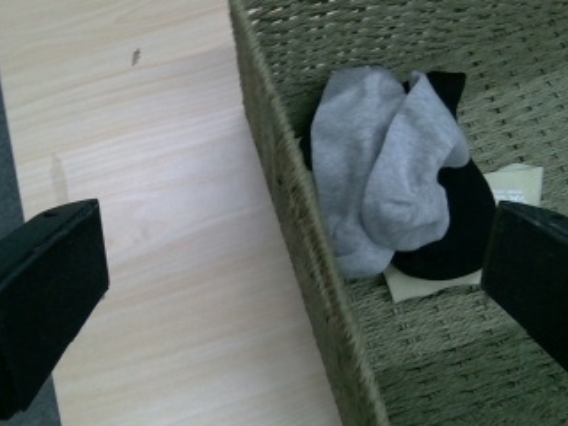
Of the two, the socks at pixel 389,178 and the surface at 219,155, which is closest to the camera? the socks at pixel 389,178
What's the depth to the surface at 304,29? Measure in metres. 0.238m, roughly.
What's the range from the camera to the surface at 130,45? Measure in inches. The camera is 12.4in from the surface at 130,45.
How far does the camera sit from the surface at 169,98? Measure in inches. Depth: 12.0in.
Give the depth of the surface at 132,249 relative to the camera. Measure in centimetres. Roughly 27.5cm from the viewpoint.
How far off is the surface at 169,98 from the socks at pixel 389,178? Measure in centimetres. It comes to 18.8cm.
